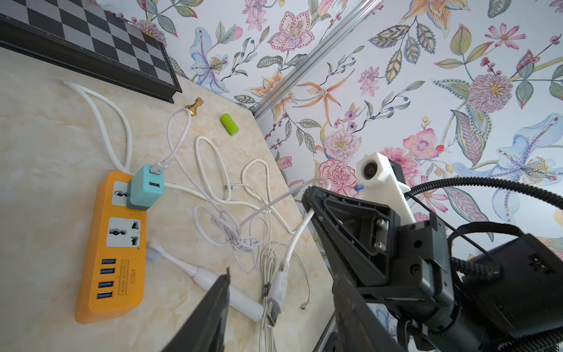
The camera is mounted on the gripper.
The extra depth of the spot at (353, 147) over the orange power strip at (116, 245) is 49 cm.
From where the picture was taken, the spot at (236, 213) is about 47 cm away.
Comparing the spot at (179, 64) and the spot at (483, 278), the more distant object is the spot at (179, 64).
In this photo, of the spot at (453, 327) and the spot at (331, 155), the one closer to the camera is the spot at (453, 327).
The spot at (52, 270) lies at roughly 21 cm from the camera.
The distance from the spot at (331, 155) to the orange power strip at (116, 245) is 66 cm.
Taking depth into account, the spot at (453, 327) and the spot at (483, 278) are 4 cm apart.
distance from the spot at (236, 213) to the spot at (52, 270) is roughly 29 cm
